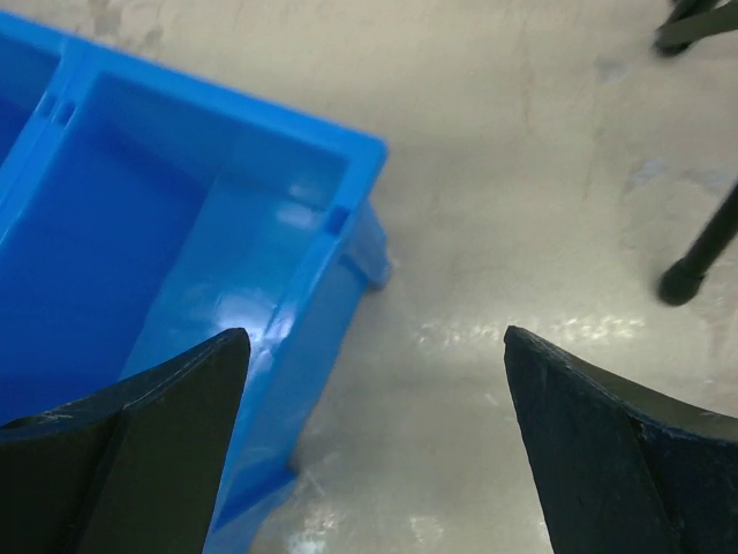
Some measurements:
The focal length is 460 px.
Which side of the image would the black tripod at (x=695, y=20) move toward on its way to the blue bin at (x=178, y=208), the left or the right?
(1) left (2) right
(1) left
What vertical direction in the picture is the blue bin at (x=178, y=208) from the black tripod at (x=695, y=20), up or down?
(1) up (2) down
(2) down
